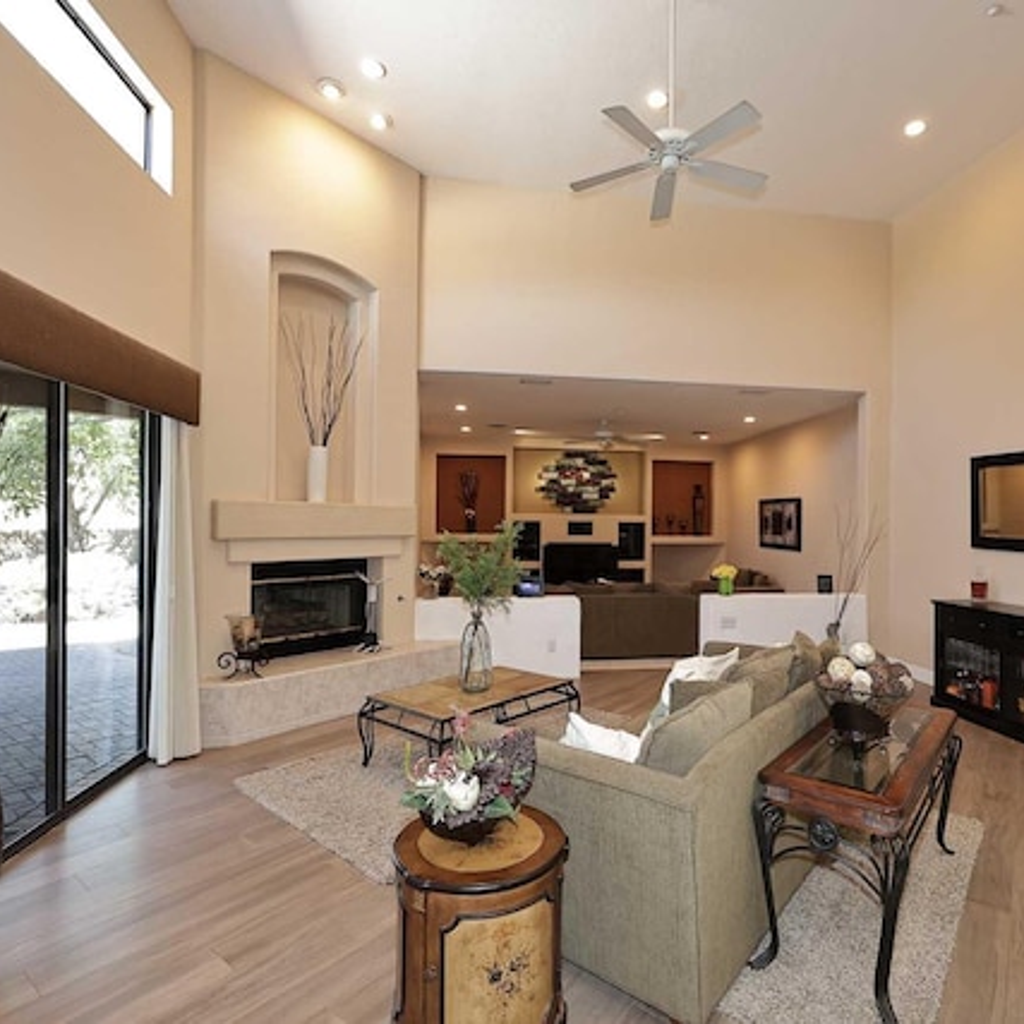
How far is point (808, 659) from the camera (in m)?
3.209
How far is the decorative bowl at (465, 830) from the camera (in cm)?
190.8
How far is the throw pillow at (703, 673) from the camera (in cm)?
332.4
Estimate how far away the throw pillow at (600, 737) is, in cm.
257.8
